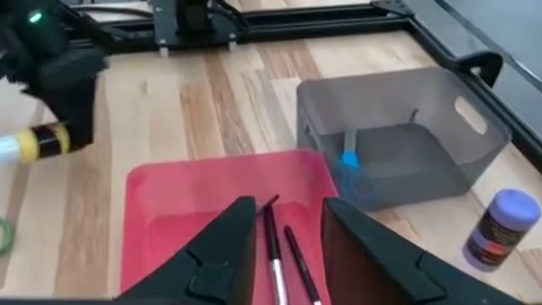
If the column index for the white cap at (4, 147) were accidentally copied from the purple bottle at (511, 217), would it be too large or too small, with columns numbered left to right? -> too large
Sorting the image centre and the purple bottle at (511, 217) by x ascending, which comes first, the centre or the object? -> the centre
